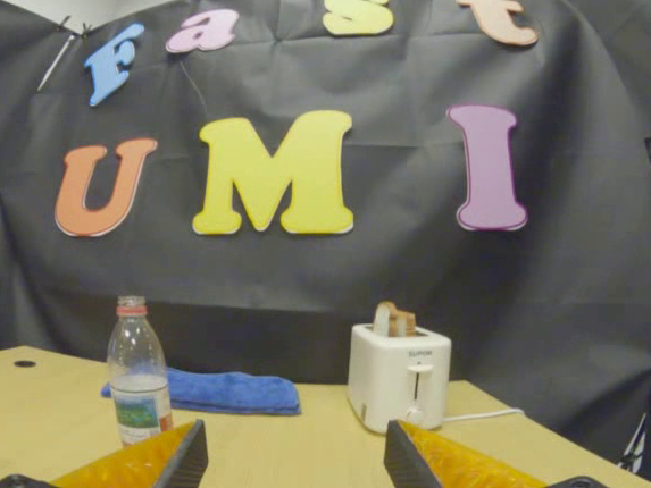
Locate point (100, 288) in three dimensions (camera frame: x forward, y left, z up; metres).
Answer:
(0.811, 0.562, -0.111)

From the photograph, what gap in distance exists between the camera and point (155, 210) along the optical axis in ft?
2.772

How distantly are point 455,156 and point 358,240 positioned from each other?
29.6 centimetres

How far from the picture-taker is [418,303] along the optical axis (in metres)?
0.726

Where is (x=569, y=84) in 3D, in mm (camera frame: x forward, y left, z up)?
(706, -612, 476)

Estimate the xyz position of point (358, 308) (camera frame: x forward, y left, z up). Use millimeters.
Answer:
(737, -68, -143)

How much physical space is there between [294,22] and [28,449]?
4.027 ft

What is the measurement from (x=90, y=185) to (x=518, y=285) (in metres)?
1.101

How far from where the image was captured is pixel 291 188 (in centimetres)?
80.5

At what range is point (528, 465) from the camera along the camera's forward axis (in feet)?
1.087

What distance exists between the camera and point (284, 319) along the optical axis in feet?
2.455

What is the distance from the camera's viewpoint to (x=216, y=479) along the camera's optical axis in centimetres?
31.0

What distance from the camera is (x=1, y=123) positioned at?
892 mm

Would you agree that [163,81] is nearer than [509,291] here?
No

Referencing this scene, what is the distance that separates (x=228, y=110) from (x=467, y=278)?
720 millimetres

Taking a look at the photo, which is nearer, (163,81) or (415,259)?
(415,259)

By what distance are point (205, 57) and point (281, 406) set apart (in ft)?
3.447

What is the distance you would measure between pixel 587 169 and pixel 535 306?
1.239 ft

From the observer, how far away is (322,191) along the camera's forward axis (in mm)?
790

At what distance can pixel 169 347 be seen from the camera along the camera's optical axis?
0.774 meters
